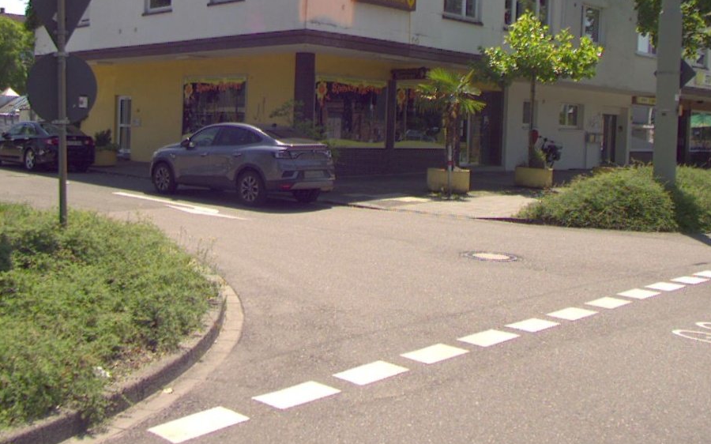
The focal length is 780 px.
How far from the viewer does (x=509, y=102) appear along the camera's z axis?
28320 mm

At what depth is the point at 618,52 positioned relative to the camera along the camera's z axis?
96.8 ft

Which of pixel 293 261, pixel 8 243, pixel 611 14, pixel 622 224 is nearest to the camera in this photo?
pixel 8 243

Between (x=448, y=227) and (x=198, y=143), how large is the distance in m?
5.89

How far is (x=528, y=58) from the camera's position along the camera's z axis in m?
20.8

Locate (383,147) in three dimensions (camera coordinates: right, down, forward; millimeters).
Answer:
(774, -2126, 23464)

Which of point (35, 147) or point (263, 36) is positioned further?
point (35, 147)

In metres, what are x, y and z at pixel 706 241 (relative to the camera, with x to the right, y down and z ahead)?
(5.31, 0.24, 13.20)

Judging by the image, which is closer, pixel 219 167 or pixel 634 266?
pixel 634 266

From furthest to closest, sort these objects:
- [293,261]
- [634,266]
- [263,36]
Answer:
[263,36] > [634,266] > [293,261]

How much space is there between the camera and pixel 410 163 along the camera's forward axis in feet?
80.7

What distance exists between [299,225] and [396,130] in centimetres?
1319

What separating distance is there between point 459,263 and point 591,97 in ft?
81.8

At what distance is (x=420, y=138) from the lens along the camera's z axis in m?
25.0

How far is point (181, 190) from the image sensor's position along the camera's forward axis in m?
17.4

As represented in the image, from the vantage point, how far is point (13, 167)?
2220 centimetres

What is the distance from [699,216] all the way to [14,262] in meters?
12.8

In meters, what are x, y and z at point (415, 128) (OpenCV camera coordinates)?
(1.83, -2.83, 25.01)

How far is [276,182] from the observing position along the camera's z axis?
1471cm

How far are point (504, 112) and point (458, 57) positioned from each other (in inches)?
249

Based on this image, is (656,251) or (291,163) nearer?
(656,251)

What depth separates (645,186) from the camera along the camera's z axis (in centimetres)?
1511

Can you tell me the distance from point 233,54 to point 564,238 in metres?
13.0
